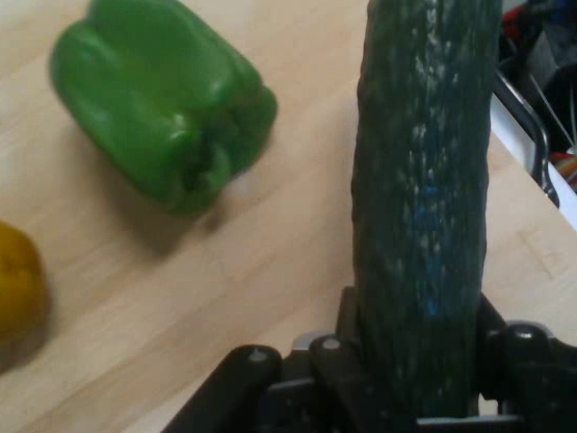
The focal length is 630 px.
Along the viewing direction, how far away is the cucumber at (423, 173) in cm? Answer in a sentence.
I'd estimate 14.1 centimetres.
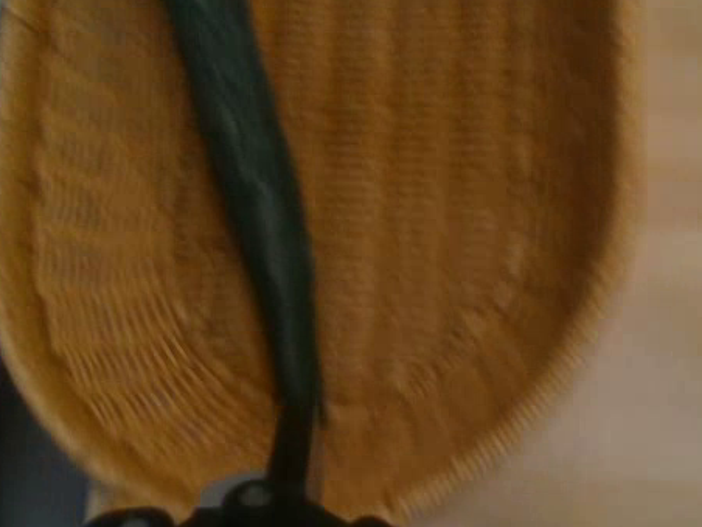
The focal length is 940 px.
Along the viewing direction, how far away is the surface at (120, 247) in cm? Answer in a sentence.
I'd estimate 40.4 centimetres.
